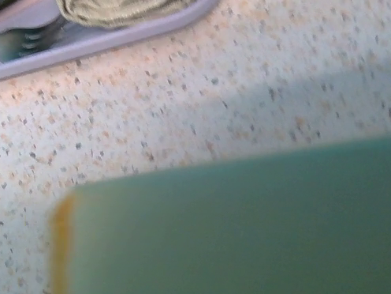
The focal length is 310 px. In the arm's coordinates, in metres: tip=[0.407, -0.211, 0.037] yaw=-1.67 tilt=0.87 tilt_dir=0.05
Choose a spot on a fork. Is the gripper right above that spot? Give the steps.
Fork: at (17, 41)
Spot straight below the gripper: (206, 290)
Offset right in the image ≈ -0.105 m
Offset up in the image ≈ 0.131 m
Image right, in the arm's axes = (cos(yaw), sin(yaw)) = (cos(-1.67), sin(-1.67)) = (-0.099, -0.995)
Image up, in the arm's axes = (-sin(yaw), cos(yaw)) = (0.995, -0.099)
Move = offset right × image right + offset up × image up = -0.105 × (-0.099, -0.995) + 0.131 × (0.995, -0.099) = (0.141, 0.092) m
New position = tip + move = (0.407, -0.211) + (0.141, 0.092) = (0.548, -0.119) m
Length of the move = √(0.141² + 0.092²) = 0.168 m
Lined up (within 0.02 m)? 0.168 ≥ 0.02, so no
